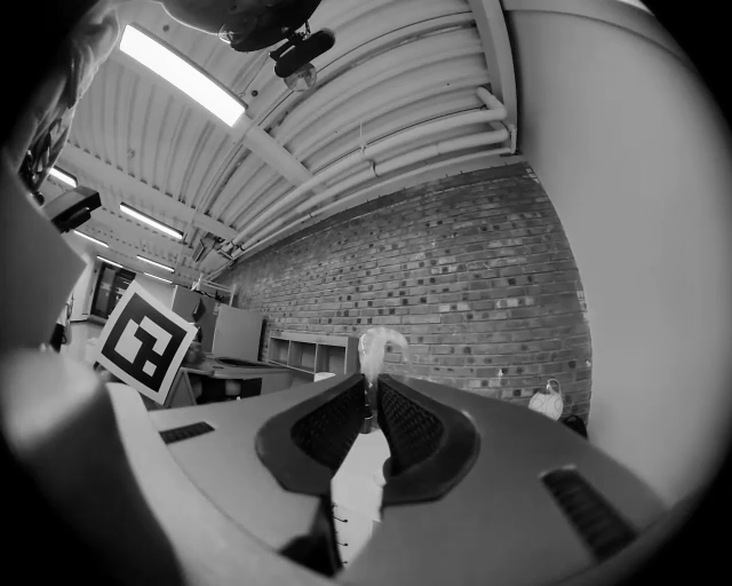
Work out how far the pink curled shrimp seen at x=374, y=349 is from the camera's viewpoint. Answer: ~11.8 centimeters
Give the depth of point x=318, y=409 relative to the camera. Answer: ~6.5 centimeters
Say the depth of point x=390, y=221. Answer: ~130.3 centimeters
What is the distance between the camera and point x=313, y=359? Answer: ~126.6 centimeters
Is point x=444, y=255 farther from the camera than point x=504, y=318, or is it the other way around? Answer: Point x=444, y=255
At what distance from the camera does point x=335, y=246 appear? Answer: ~152.9 centimeters
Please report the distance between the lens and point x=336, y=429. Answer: ~7.5 centimeters
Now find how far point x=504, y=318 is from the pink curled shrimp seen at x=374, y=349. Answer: ~95.8 centimeters
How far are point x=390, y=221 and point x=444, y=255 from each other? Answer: ~52.7 centimeters
